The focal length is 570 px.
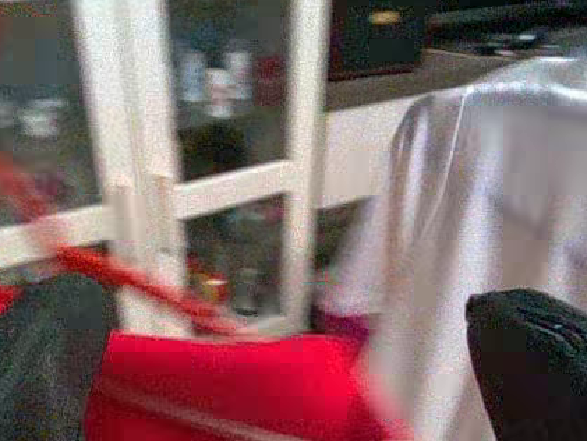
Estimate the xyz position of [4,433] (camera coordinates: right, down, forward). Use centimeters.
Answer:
(-3.2, 2.4, 5.9)

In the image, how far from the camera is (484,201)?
1.416 ft

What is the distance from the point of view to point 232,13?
905mm

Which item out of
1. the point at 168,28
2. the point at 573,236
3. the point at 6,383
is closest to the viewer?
the point at 6,383

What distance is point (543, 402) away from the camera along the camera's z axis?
0.079 metres

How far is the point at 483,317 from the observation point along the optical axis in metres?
0.097

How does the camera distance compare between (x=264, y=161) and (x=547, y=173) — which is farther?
(x=264, y=161)

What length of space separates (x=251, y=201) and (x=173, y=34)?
0.329m

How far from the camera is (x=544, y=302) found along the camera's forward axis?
0.088 meters

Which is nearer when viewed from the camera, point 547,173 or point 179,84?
point 547,173

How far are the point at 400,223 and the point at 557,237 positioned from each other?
0.358 feet

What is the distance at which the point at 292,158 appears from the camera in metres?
1.034

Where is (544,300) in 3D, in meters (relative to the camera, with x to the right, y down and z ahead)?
(0.038, 0.012, 0.089)

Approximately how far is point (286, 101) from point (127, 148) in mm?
284

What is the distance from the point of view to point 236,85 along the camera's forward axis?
0.961 m

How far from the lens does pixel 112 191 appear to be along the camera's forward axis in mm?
877

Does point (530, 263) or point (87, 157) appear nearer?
point (530, 263)

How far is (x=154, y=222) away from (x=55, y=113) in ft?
0.772

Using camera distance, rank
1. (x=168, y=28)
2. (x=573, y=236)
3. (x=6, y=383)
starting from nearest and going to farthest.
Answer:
(x=6, y=383)
(x=573, y=236)
(x=168, y=28)

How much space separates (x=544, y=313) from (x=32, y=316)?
0.238 feet

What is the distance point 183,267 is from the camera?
3.462 feet

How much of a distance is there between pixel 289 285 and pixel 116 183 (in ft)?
1.456

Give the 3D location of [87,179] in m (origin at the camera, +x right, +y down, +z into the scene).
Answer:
(-0.319, -0.064, 0.860)
